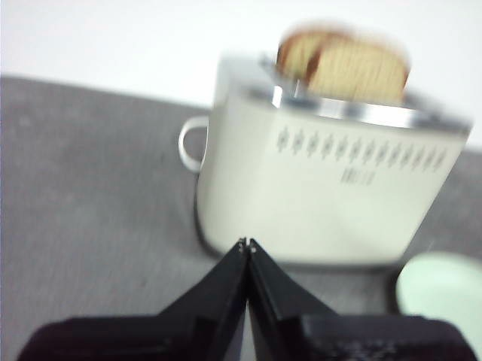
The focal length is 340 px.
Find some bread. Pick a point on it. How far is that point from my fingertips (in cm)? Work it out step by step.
Where the fingertips would meet: pixel (246, 249), depth ≈ 13.3 cm
Bread: pixel (353, 68), depth ≈ 31.8 cm
Ahead = object depth - fingertip depth = 31.8 - 13.3 = 18.5 cm
Right of the fingertips ≈ 9.9 cm
Down from the fingertips ≈ -13.1 cm
Total distance = sqrt(ahead^2 + right^2 + down^2) = sqrt(18.5^2 + 9.9^2 + (-13.1)^2) = 24.7 cm
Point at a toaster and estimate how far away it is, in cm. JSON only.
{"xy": [323, 188], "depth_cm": 31.4}
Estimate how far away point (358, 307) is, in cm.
35.1
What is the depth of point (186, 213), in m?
0.429
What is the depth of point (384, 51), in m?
0.320
